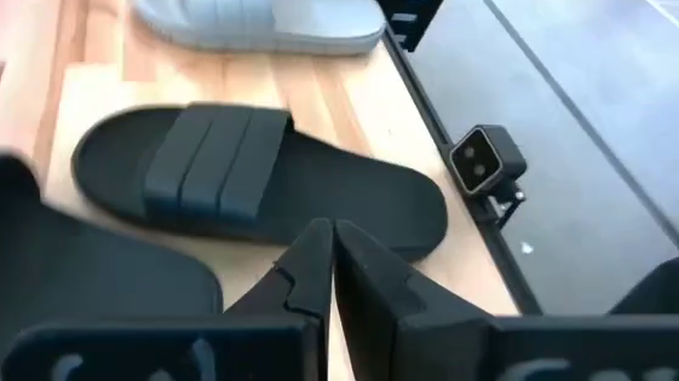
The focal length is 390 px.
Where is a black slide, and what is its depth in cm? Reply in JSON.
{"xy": [207, 169], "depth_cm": 25.2}
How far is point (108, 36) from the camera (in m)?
0.396
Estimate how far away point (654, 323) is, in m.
0.035
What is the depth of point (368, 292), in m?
0.068
